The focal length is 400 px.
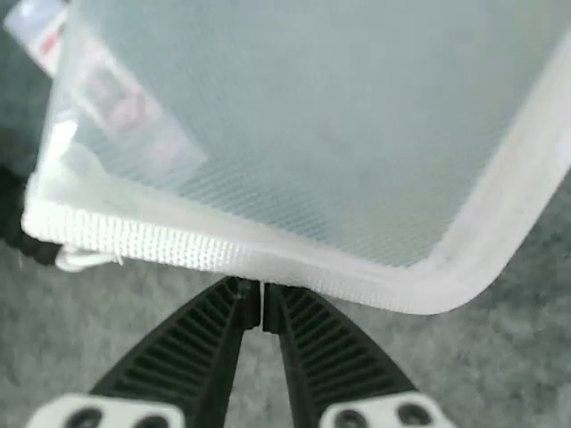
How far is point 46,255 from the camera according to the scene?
139mm

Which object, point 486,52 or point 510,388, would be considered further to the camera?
point 510,388

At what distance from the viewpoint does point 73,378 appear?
0.503ft

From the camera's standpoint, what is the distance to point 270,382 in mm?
149

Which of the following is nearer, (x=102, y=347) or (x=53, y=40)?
(x=53, y=40)

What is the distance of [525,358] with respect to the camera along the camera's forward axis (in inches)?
5.57

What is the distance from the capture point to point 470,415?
5.88 inches

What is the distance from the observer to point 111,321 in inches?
5.72

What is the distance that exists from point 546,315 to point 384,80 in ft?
0.315

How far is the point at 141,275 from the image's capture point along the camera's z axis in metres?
0.139

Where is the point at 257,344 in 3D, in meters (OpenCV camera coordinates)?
(-0.013, 0.047, 0.145)

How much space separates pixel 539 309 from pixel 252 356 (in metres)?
0.100

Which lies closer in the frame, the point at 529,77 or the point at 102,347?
the point at 529,77

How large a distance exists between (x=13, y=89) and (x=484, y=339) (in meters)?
0.173

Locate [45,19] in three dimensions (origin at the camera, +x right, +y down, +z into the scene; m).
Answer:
(-0.072, -0.057, 0.116)

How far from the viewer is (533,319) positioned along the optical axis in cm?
13.7

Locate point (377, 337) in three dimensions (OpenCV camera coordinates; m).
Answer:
(0.030, 0.043, 0.142)

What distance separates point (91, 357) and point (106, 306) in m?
0.023

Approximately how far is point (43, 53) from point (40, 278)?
7.5 centimetres

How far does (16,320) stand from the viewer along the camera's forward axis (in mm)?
147

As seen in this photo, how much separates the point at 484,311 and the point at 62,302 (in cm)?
14.8
